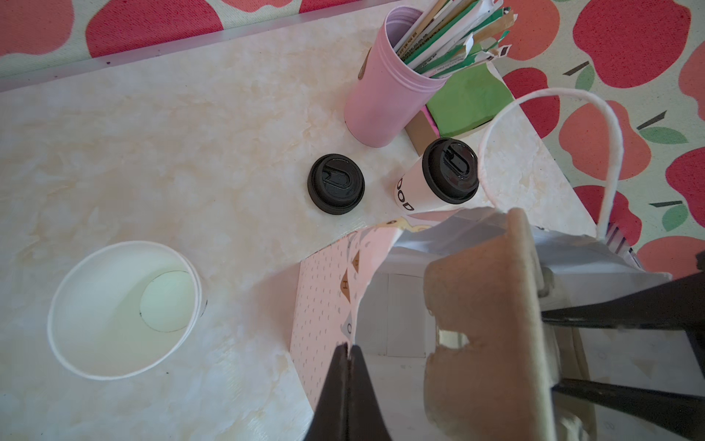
Between the surface at (357,122) and the surface at (277,260), the lens is nearest to the surface at (277,260).
The depth of the surface at (640,213) is 593mm.
The camera sees the surface at (179,112) at a depth of 344mm.
Of the surface at (170,168) and the surface at (297,41), the one in front from the camera's view is the surface at (170,168).
The range from the camera to the surface at (259,92) is 393mm.
As the crow flies, the surface at (170,168) to the surface at (259,92) is 171mm.
Straight-line distance, the surface at (179,112) to the surface at (640,213): 980mm.
The distance of the surface at (297,41) from the surface at (357,122) is about 185mm.
